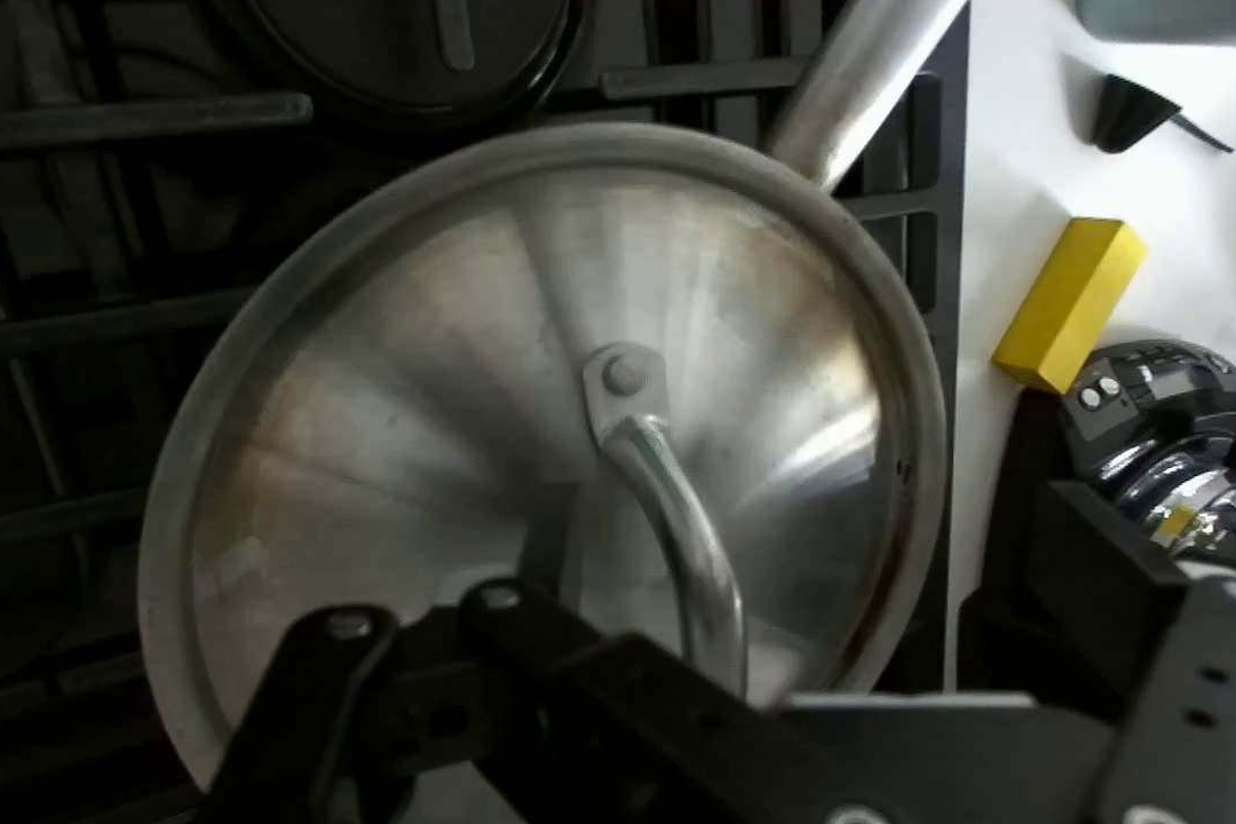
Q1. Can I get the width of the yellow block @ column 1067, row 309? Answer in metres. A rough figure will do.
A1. To fit around the yellow block @ column 1067, row 309, the fingers should spread 0.04 metres.

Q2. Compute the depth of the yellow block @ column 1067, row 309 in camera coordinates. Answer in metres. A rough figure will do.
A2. In camera coordinates, the yellow block @ column 1067, row 309 has a depth of 0.39 metres.

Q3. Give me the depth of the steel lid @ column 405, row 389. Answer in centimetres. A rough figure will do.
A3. The steel lid @ column 405, row 389 appears at a camera distance of 17 centimetres.

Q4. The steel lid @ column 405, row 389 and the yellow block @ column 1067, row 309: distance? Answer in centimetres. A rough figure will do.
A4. The steel lid @ column 405, row 389 and the yellow block @ column 1067, row 309 are 34 centimetres apart.

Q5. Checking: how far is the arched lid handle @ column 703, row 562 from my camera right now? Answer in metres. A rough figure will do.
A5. From the lens, the arched lid handle @ column 703, row 562 is about 0.16 metres away.

